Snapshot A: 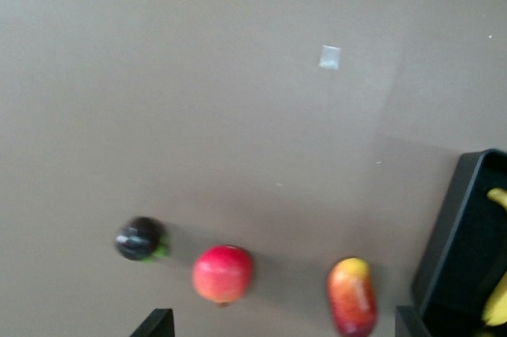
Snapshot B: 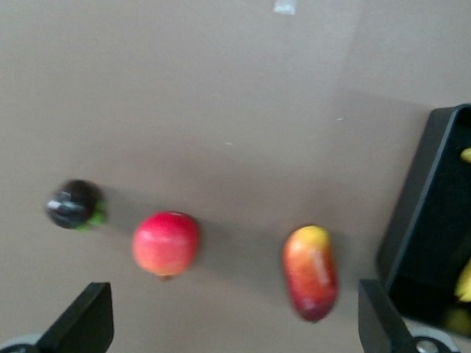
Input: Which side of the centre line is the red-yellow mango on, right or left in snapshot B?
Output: right
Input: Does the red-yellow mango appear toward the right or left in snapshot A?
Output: right
